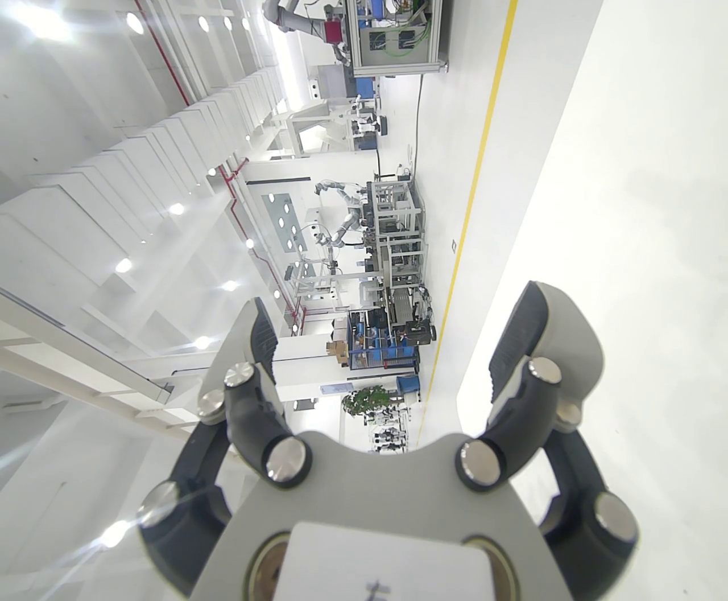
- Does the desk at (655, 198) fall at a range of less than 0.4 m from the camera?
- Yes
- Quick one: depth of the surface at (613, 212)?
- Roughly 0.24 m
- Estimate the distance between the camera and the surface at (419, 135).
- Roughly 3.71 m
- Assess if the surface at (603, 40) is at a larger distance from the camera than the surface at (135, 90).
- No
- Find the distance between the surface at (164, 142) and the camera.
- Roughly 3.20 m
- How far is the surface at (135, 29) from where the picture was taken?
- Roughly 3.37 m
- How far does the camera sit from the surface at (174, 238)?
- Roughly 4.13 m
